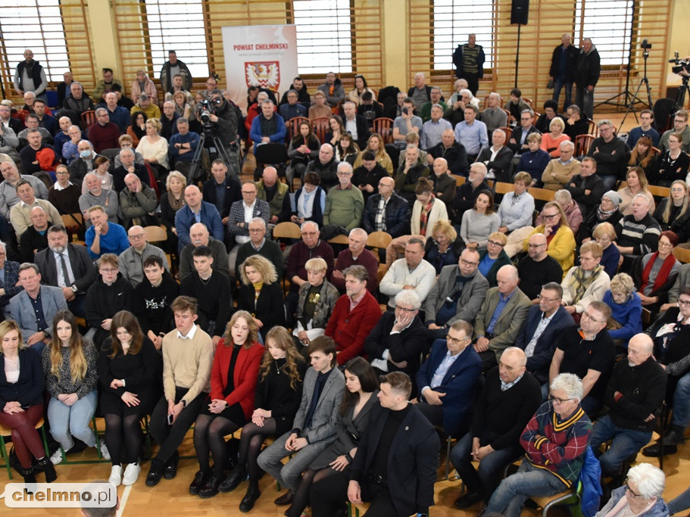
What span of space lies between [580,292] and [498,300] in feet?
2.05

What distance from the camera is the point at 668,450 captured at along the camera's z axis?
13.5 feet

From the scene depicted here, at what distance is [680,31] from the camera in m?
11.5

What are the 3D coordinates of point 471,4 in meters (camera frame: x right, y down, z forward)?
(2.26, -4.53, 11.65)

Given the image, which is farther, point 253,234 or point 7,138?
point 7,138

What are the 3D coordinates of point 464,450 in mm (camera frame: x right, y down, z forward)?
(687, 1100, 3746)

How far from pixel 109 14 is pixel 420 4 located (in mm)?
5404

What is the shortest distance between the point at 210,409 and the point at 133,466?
2.07 feet

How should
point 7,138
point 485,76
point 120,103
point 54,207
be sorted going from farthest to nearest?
point 485,76
point 120,103
point 7,138
point 54,207

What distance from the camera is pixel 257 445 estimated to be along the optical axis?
3.93 m

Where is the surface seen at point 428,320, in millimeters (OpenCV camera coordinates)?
(607, 452, 4755)

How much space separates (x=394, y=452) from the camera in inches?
130

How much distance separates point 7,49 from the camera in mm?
11684

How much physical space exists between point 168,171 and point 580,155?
4899 millimetres

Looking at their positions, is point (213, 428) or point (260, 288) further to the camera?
point (260, 288)

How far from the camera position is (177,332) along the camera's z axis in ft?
14.1

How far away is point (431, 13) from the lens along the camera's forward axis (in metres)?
11.6

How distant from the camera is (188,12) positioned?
38.1 feet

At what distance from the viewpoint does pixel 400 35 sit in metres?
11.6

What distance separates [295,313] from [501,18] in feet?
28.6

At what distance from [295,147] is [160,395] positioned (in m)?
4.31

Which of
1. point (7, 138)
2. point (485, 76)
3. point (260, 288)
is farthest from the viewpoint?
point (485, 76)

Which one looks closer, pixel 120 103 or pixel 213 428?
pixel 213 428
